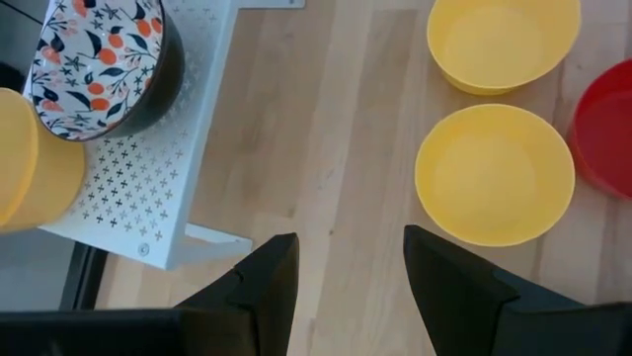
Operator: Sweeping sideways from the photo's centre, which direction gets you to the edge without ever passing the yellow mini bowl at (495, 171), right or left?
Robot: Left
Operator: Is the mosaic bowl at (109, 65) farther from the right or left edge of the photo?
Robot: Right
